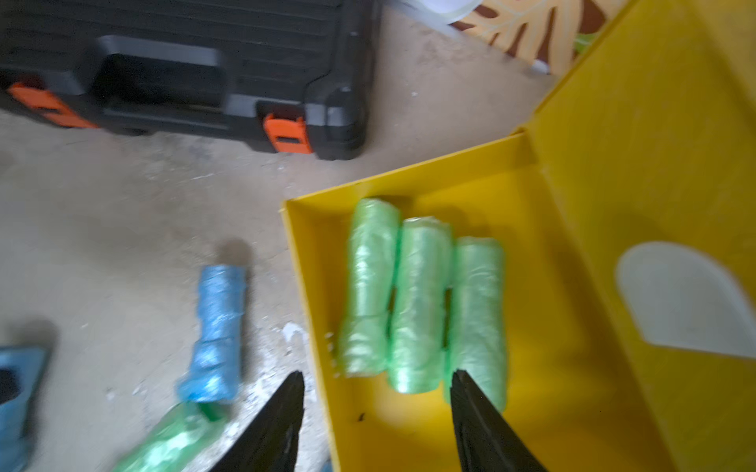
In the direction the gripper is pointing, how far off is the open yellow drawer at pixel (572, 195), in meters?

~0.066 m.

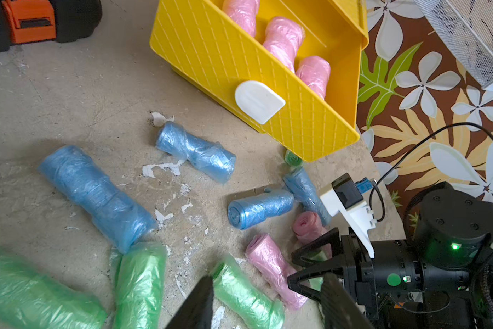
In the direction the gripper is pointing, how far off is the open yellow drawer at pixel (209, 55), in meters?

~0.134 m.

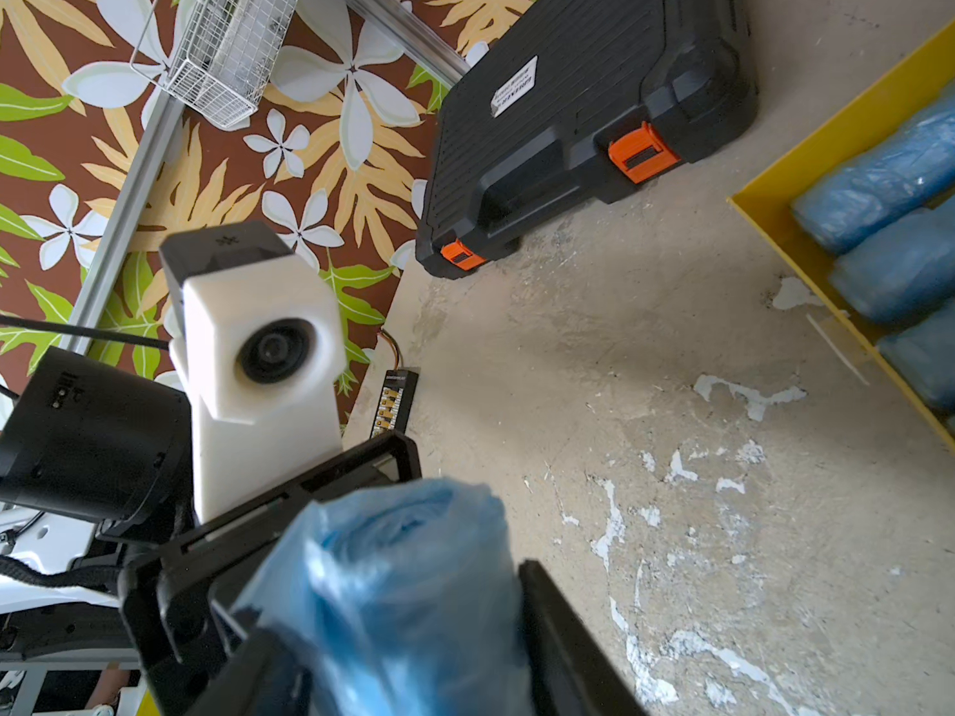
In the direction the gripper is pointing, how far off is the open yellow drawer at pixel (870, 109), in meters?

~0.194 m.

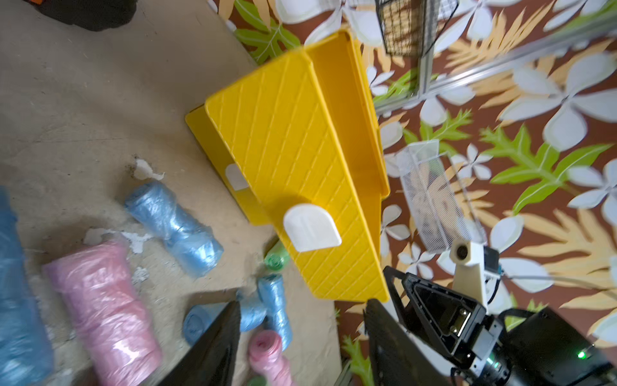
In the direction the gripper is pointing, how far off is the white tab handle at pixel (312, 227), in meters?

~0.054 m.

